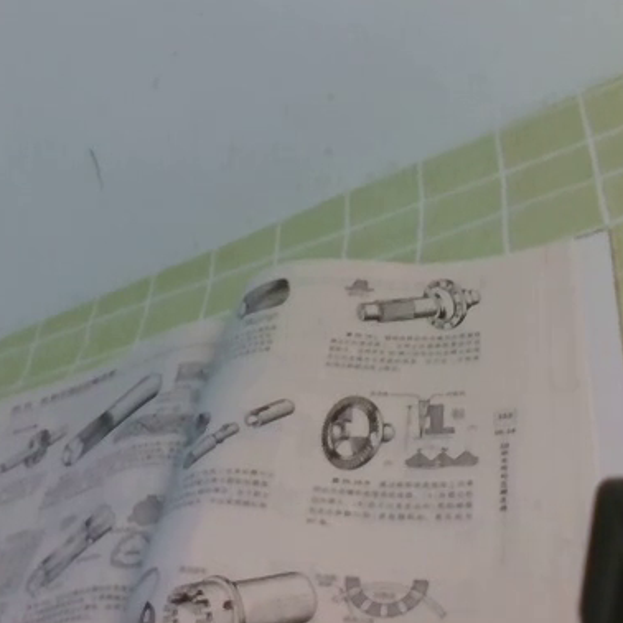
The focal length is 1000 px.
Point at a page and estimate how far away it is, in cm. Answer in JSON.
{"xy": [384, 485], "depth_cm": 37.7}
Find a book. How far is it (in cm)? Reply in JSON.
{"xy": [355, 467], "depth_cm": 38.7}
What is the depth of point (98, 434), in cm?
50.8
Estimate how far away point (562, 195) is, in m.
0.493
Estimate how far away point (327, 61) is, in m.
0.538
